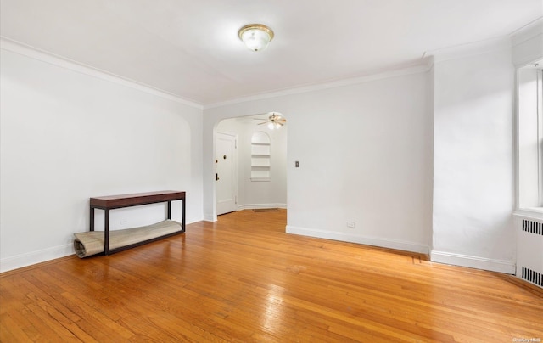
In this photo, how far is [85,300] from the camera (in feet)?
6.89

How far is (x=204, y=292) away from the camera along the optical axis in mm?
2242

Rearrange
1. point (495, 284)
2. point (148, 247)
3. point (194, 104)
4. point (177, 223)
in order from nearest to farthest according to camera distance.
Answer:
point (495, 284)
point (148, 247)
point (177, 223)
point (194, 104)

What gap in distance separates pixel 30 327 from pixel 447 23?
458 cm

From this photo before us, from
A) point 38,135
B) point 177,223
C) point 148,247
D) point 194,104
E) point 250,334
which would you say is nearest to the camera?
point 250,334

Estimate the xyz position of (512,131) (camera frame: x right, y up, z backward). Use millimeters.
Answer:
(2809, 469, -2631)

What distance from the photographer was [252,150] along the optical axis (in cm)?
695

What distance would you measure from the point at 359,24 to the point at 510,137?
2215 millimetres

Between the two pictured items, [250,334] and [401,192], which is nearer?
[250,334]

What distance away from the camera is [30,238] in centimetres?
286

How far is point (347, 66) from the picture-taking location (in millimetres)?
3314

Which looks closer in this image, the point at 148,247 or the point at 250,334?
the point at 250,334

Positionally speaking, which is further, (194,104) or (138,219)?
(194,104)

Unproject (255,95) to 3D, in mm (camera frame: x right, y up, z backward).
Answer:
(-322, 1560, -4645)

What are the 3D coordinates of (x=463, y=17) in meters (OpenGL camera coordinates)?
(1.87, 1.50, -2.21)

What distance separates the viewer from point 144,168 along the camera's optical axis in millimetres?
4191

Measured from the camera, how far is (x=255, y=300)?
6.90 feet

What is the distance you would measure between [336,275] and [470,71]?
2.99 metres

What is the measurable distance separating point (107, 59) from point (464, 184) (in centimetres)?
495

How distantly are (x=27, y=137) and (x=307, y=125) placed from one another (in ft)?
13.0

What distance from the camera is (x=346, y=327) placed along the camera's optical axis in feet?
5.75

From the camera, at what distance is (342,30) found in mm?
2412

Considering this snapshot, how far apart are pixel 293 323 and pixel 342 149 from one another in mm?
2781
